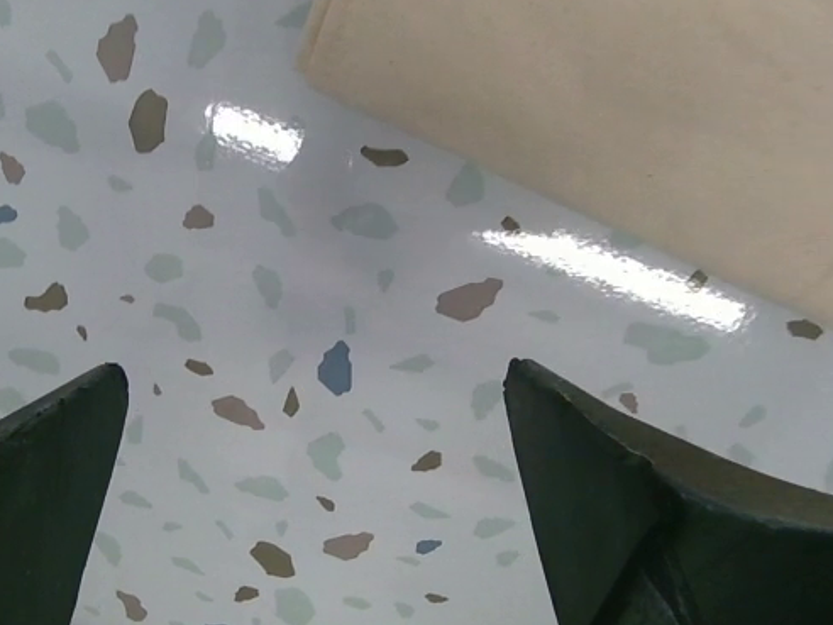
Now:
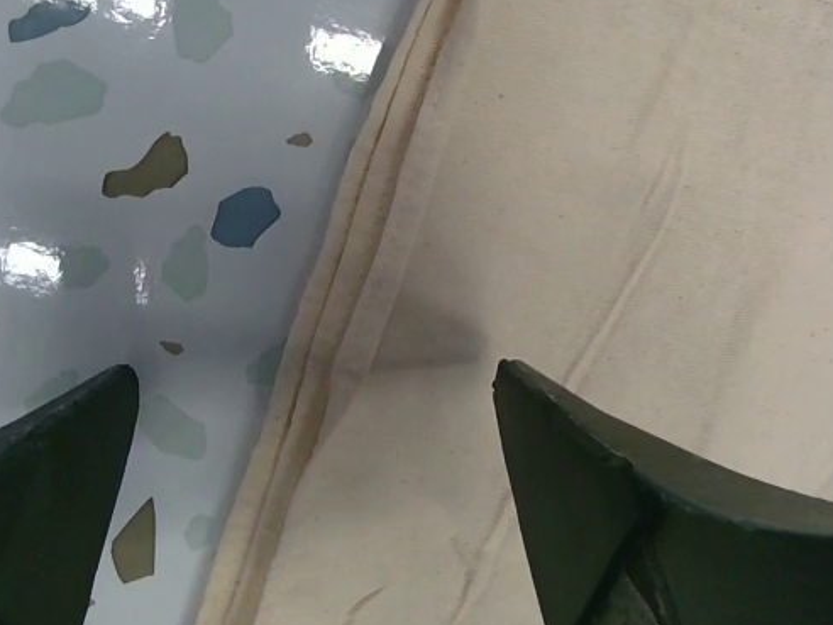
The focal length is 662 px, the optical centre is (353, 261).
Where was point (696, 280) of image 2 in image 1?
out of view
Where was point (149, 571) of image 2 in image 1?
out of view
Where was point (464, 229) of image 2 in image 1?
out of view
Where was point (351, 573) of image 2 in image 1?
out of view
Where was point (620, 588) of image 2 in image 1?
on the gripper
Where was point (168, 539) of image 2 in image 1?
out of view
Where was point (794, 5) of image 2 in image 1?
out of view
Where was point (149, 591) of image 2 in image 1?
out of view
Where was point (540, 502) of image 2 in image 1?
on the gripper
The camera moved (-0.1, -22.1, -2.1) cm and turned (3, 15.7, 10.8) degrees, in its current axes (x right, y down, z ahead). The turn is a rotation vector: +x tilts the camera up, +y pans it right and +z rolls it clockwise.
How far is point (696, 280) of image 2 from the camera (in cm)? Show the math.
Match in image 1: out of view, so can't triangulate
Estimated depth ≈ 16.4 cm
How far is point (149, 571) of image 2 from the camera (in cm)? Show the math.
Match in image 1: out of view, so can't triangulate
Estimated depth ≈ 17.0 cm
